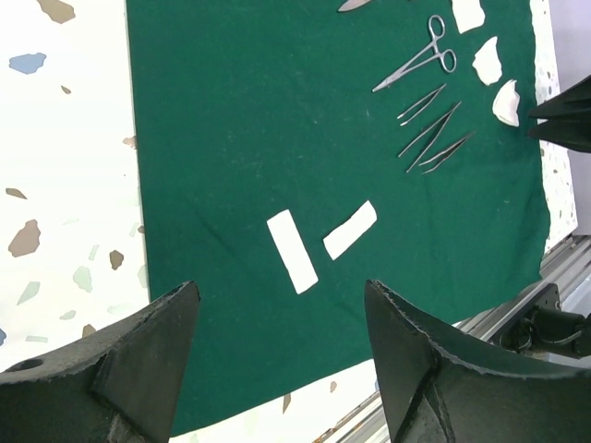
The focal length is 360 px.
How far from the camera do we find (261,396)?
0.289 meters

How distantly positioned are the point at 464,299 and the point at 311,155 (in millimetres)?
283

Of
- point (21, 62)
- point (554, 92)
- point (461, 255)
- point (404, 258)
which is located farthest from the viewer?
point (554, 92)

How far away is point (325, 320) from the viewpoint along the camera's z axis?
32.6 centimetres

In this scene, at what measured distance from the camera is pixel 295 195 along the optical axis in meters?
0.309

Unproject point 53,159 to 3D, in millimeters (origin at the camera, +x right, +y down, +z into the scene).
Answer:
(-149, -39, 213)

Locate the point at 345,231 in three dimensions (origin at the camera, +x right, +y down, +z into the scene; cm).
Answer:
(4.2, 0.6, 34.1)

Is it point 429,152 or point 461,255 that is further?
point 461,255

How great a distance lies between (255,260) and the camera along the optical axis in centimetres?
28.7

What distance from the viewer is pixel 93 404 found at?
7.1 centimetres

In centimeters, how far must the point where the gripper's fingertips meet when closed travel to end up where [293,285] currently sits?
16.1

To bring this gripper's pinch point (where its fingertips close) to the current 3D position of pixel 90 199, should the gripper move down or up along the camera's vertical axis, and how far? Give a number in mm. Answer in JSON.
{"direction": "up", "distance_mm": 40}

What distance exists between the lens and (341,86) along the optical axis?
0.340 m

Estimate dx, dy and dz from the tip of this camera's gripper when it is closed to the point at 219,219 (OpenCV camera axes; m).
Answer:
(-0.054, -0.028, 0.123)

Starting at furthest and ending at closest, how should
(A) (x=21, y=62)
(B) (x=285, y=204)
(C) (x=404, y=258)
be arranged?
(C) (x=404, y=258)
(B) (x=285, y=204)
(A) (x=21, y=62)

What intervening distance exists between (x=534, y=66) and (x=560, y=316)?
38.8 cm

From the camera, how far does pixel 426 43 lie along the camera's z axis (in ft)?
1.357

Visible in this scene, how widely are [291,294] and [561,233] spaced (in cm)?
57.8

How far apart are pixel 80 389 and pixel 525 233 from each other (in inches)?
24.02

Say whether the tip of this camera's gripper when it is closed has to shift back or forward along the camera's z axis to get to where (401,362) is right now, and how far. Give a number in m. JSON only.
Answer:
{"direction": "back", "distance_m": 0.050}

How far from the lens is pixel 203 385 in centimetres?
26.2

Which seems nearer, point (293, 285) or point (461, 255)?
point (293, 285)

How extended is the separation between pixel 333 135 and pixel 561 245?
556mm

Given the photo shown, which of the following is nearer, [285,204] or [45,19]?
[45,19]

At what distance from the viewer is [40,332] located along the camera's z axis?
20.9cm

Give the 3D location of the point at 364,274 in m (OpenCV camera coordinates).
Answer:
(0.062, 0.049, 0.354)

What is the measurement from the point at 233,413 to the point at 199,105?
0.233m
